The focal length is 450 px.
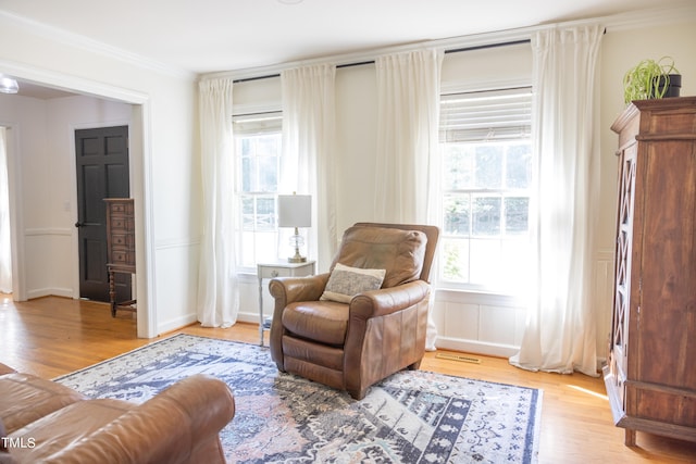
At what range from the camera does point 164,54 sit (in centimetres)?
388

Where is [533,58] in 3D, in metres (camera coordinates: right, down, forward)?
(1.35, -1.26, 3.29)

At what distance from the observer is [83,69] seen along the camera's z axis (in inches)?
138

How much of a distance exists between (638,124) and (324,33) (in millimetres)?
2213

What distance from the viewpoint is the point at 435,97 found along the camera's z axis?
11.7 ft

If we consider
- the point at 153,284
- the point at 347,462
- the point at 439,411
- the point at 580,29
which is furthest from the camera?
the point at 153,284

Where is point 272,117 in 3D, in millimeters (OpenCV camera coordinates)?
(-717, -1084, 4305)

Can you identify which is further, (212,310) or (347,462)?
(212,310)

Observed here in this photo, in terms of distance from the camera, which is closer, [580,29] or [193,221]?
[580,29]

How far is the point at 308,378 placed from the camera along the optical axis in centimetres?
297

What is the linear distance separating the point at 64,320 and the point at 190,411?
168 inches

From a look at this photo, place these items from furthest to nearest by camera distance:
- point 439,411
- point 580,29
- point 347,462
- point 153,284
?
point 153,284 > point 580,29 > point 439,411 > point 347,462

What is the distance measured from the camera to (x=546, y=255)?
10.7ft

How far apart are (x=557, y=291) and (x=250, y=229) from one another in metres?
2.86

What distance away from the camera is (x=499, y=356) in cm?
354

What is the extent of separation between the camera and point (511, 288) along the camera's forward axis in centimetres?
353

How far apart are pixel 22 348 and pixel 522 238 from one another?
13.7 feet

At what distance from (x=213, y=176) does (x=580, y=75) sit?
323cm

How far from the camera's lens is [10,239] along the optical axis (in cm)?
575

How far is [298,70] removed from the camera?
4.04 m

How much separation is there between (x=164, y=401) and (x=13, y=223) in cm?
572

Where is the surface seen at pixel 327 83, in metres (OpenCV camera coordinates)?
(-0.17, -1.29, 3.94)
